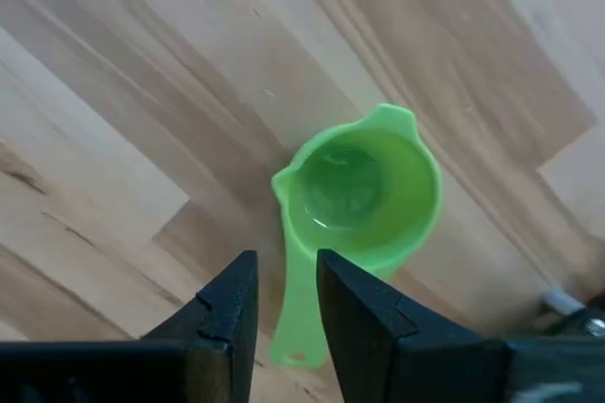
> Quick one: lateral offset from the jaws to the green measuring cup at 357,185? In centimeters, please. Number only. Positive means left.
-3.9
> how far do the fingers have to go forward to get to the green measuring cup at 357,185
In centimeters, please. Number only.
7.5
